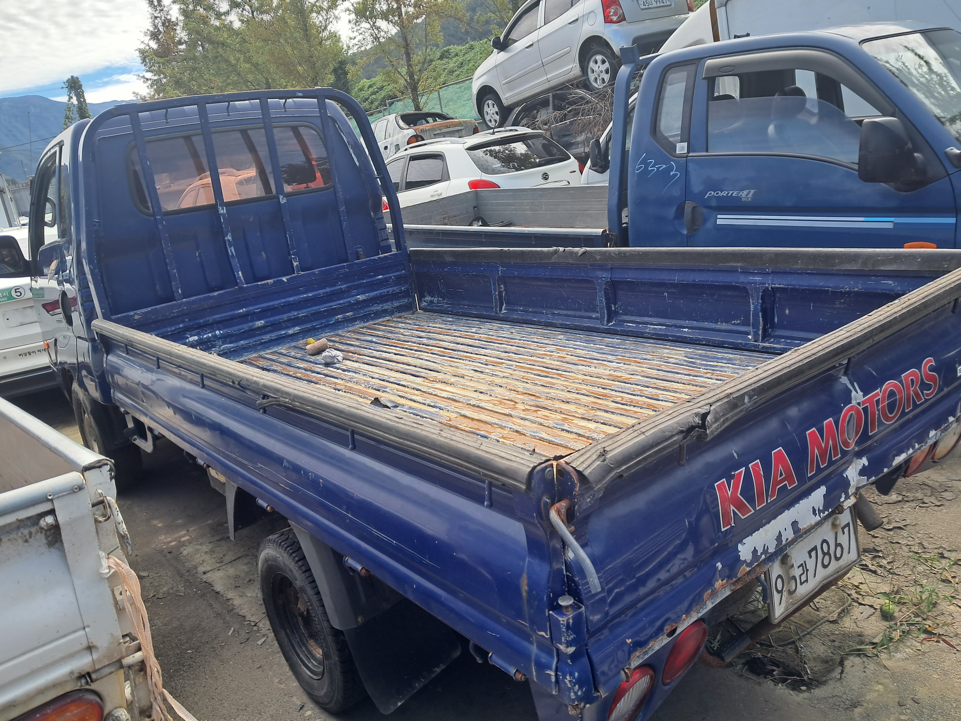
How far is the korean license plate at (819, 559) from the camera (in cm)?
165.1
